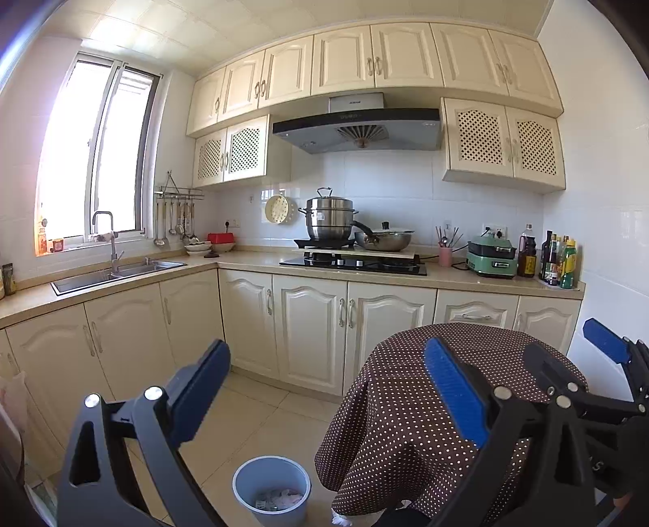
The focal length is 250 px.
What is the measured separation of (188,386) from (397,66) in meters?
1.527

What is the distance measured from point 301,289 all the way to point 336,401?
701mm

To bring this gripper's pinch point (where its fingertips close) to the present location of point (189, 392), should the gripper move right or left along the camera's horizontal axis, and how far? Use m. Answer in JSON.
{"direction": "left", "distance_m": 0.052}

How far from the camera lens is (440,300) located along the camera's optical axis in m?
1.005

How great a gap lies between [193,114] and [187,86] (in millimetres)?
312

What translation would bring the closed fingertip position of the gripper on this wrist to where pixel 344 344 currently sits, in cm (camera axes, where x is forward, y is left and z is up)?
(108.1, -9.2, -33.0)

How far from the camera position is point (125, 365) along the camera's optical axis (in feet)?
2.698

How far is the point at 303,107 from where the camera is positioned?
132.4cm

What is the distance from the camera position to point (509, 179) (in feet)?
3.417

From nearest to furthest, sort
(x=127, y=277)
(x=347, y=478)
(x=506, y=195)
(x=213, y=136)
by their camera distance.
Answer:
(x=347, y=478) < (x=127, y=277) < (x=506, y=195) < (x=213, y=136)

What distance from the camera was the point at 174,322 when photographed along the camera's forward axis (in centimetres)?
112.5

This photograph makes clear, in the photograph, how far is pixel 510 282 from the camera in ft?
3.112

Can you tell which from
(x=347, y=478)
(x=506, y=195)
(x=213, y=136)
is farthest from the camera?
(x=213, y=136)

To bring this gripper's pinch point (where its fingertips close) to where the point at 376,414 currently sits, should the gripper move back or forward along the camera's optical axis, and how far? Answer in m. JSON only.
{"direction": "forward", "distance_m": 0.255}

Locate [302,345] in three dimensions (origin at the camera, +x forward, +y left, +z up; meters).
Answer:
(1.305, 0.131, -0.398)

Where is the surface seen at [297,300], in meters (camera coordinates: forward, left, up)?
(1.264, 0.149, -0.147)

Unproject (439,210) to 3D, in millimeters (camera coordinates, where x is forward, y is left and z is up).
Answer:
(1443, -714, 386)

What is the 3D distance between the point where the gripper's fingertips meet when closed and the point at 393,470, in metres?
0.382

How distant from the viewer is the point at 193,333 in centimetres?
125.5

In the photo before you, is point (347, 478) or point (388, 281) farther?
point (388, 281)

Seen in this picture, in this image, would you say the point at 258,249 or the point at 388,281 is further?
the point at 258,249

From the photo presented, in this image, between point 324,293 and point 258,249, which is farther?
point 258,249

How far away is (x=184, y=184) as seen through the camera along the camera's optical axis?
1691 mm

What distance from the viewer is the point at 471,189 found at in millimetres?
1339

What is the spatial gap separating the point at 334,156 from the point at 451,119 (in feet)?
2.833

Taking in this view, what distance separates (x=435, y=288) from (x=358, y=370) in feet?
1.872

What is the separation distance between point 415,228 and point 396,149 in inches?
21.36
